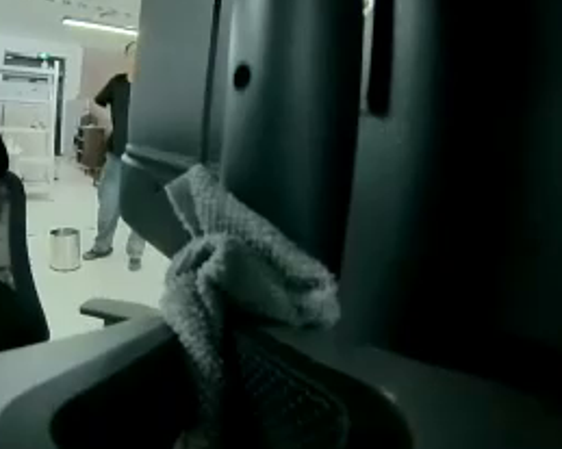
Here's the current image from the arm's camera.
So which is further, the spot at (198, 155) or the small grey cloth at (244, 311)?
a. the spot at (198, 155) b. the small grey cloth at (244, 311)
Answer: a
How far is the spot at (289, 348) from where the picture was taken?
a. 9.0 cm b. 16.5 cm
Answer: a
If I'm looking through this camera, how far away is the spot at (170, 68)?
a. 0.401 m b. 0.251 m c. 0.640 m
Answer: a
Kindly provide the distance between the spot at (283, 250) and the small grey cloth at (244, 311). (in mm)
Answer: 24 mm
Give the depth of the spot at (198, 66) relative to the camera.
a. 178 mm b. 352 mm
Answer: b
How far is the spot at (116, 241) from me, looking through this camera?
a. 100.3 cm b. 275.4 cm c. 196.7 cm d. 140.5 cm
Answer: b
